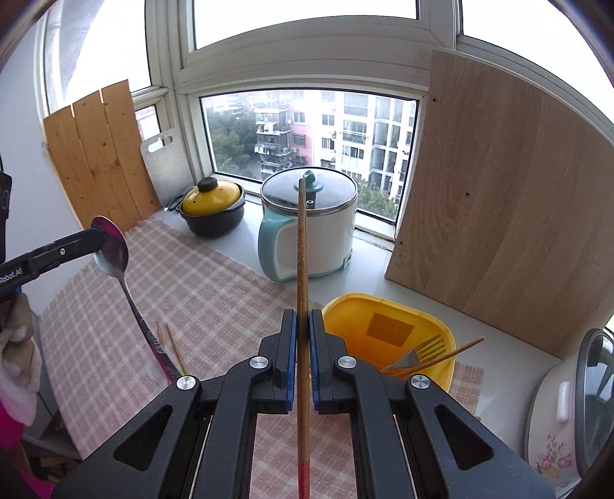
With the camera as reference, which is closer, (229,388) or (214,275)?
(229,388)

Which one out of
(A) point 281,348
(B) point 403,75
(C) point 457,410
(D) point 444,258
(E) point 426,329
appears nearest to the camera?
(C) point 457,410

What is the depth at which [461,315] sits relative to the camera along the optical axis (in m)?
0.361

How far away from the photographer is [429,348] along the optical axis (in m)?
0.218

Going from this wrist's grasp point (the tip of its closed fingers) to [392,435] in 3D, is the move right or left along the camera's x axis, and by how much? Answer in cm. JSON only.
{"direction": "right", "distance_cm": 2.2}

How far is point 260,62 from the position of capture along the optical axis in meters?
0.360

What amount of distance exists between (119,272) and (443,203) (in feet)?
1.343

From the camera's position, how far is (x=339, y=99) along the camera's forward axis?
1.346 ft

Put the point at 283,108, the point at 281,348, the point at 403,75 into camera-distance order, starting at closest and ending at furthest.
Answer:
1. the point at 281,348
2. the point at 403,75
3. the point at 283,108

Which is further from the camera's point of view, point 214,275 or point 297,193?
point 214,275

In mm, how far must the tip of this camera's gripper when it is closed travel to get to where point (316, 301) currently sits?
280

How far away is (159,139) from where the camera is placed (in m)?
0.563

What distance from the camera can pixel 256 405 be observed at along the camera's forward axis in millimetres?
66

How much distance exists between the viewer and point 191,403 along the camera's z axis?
0.182 ft

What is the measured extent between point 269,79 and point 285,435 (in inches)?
24.99

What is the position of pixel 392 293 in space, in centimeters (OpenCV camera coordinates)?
(16.7, 6.9, 41.1)

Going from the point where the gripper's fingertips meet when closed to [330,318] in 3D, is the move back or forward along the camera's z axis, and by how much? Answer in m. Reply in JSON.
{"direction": "forward", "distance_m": 0.110}

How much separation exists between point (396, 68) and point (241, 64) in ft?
1.094

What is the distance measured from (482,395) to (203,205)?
0.655 meters

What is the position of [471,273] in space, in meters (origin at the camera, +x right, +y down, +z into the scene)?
(0.285, 0.030, 0.324)

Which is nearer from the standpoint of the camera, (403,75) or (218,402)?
(218,402)

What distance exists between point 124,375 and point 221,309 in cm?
22.9

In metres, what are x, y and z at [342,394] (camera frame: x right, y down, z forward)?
(0.013, 0.046, 0.067)

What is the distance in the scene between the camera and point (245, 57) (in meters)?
0.363

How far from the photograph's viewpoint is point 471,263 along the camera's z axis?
31.8cm

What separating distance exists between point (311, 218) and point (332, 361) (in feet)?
0.916

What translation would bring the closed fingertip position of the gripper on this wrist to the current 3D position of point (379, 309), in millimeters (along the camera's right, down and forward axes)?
(82, 21, 112)
